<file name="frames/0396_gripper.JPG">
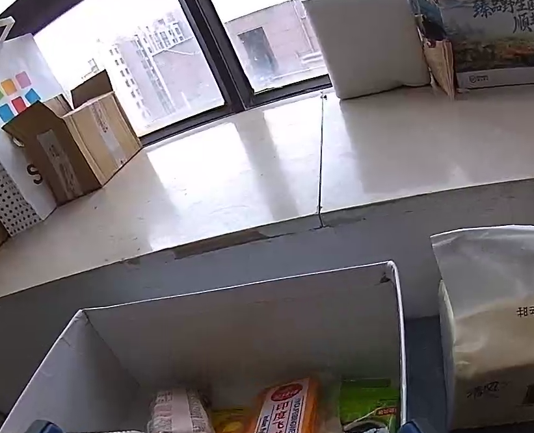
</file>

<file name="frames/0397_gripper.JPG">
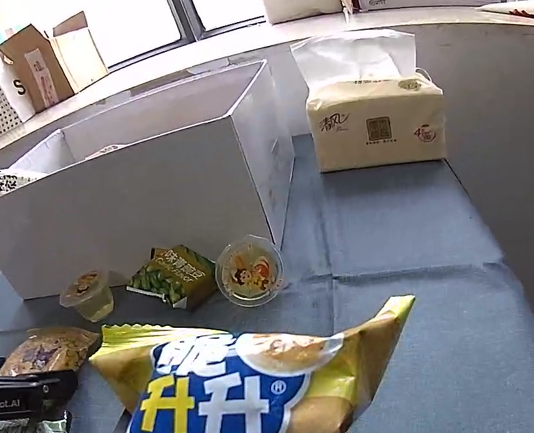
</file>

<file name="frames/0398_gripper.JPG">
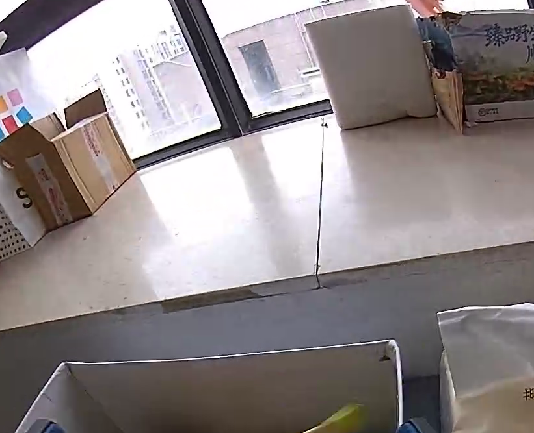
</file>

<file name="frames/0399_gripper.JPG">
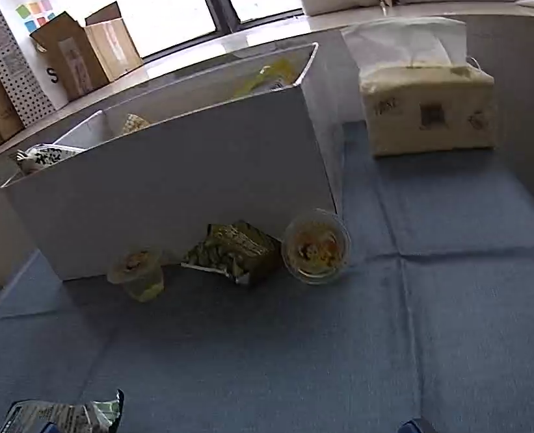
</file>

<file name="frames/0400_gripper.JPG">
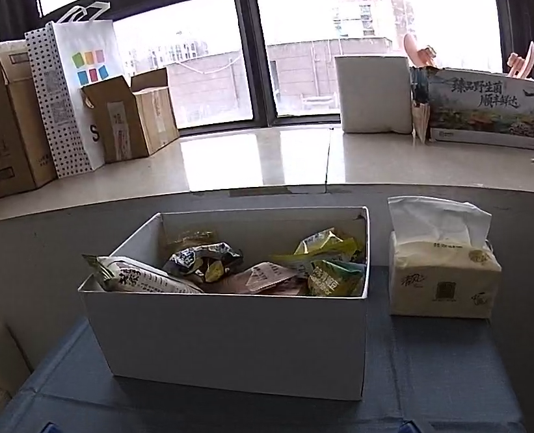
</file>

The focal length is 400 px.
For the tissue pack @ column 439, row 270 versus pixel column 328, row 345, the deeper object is the tissue pack @ column 439, row 270.
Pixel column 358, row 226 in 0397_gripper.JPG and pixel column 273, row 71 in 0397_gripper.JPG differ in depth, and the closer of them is pixel column 358, row 226 in 0397_gripper.JPG.
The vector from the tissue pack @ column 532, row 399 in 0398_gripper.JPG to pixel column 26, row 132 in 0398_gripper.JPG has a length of 0.765 m.
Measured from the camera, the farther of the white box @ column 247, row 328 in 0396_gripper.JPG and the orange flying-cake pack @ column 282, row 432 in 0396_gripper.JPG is the white box.
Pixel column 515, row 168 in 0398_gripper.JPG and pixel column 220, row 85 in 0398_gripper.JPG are 0.596 m apart.
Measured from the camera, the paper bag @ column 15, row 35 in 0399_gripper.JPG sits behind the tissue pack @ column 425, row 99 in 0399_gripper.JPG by 0.378 m.
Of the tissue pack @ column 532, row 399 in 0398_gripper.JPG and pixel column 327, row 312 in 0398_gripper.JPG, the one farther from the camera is pixel column 327, row 312 in 0398_gripper.JPG.
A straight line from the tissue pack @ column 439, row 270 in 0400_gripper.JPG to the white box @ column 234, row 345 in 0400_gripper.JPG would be 0.252 m long.
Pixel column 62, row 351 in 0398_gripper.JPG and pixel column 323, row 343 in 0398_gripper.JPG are 0.295 m apart.
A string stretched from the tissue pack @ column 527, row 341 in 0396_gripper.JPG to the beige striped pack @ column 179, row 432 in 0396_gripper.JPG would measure 0.232 m.
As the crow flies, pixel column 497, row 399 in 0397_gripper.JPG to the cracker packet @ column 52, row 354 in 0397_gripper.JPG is 0.294 m.
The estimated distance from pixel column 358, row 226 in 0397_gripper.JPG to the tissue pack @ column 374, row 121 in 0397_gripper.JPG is 0.119 m.
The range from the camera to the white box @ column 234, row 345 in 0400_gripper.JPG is 0.355 m.
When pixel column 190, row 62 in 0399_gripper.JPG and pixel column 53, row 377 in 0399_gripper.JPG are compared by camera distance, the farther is pixel column 190, row 62 in 0399_gripper.JPG.
